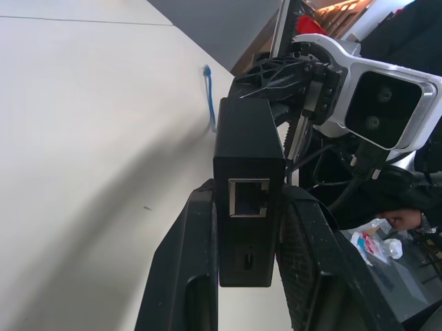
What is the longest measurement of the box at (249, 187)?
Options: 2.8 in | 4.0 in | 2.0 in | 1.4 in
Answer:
2.8 in
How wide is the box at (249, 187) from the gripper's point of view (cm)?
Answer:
1.9 cm
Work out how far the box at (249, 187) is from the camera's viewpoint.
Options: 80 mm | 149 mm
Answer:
80 mm
